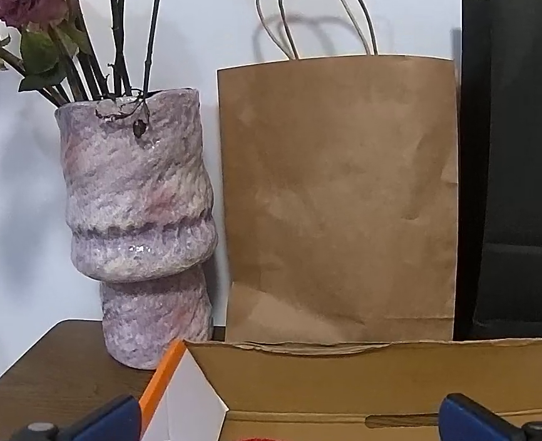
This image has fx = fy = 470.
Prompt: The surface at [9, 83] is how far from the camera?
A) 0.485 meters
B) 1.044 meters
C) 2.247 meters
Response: A) 0.485 meters

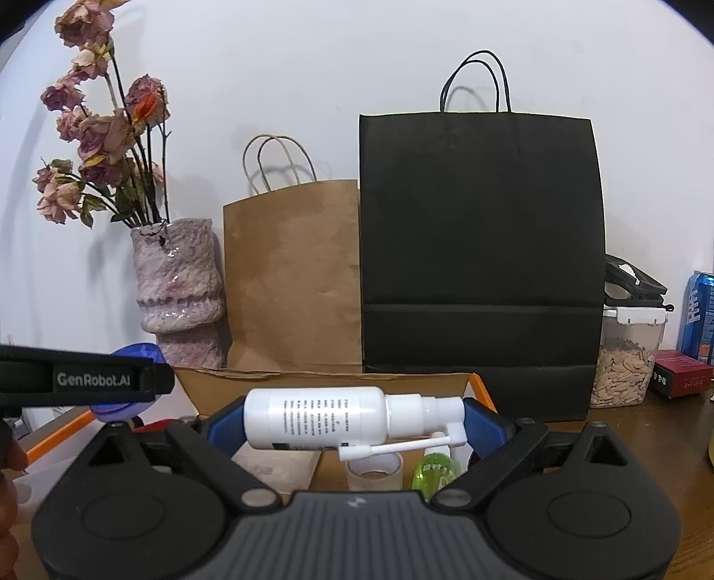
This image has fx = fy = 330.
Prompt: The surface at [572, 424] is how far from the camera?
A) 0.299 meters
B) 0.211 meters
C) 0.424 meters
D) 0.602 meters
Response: A) 0.299 meters

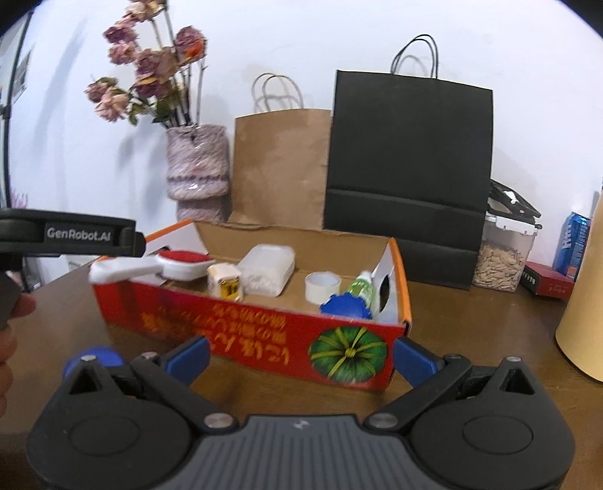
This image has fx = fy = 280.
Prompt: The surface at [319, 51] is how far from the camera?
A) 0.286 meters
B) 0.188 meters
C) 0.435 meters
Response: C) 0.435 meters

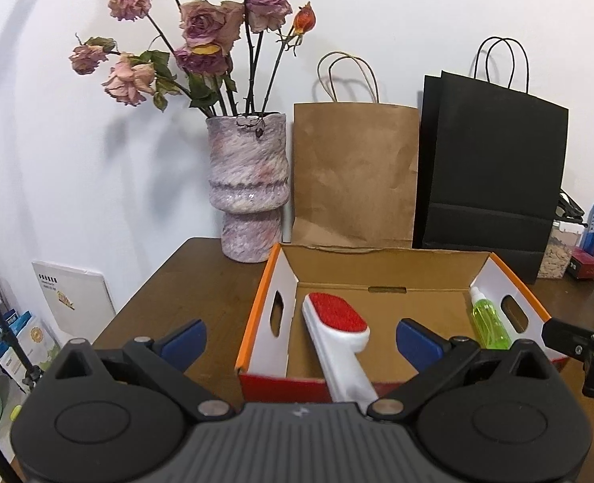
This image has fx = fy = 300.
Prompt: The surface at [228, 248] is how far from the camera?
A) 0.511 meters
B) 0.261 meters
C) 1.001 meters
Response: A) 0.511 meters

